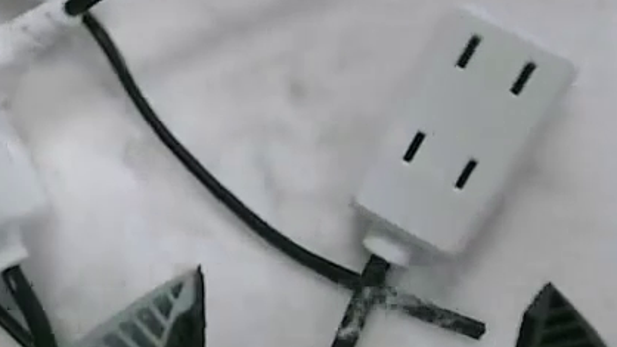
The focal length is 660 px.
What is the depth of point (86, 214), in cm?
18.1
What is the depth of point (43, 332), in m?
0.164
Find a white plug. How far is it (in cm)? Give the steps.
Pixel: (484, 90)
Edge pixels: (387, 259), (515, 36)
Size in pixels = sqrt((515 - 387)^2 + (259 - 36)^2) = 257 px
True size: about 5.5 cm
Distance from the camera = focal length * true size / size in pixels = 660 * 5.5 / 257 = 14.1 cm
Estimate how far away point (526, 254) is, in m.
0.153
